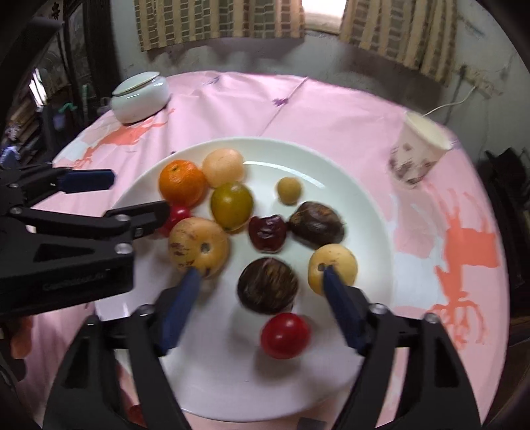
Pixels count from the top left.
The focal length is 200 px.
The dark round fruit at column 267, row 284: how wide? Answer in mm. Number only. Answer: 41
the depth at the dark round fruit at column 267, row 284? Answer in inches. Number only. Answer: 5.2
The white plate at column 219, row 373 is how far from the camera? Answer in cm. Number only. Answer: 11.1
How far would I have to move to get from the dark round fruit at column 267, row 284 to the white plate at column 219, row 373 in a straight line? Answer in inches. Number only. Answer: 3.1
